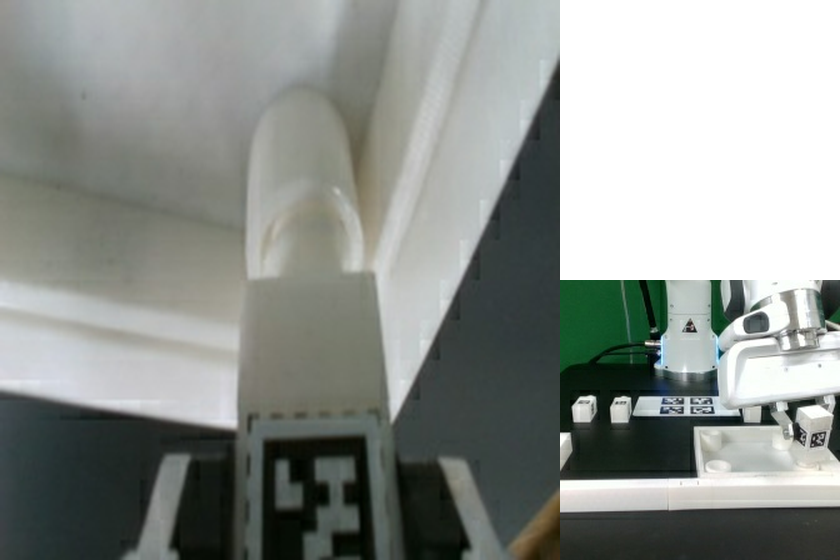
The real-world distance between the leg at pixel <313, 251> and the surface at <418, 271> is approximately 0.04 meters.
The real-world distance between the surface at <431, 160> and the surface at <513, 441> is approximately 0.16 meters.
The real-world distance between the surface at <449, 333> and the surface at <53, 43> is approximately 0.16 meters.
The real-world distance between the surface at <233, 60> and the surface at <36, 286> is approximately 0.07 meters.
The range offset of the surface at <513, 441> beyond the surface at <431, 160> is 0.11 meters.
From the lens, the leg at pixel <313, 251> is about 0.09 meters away.
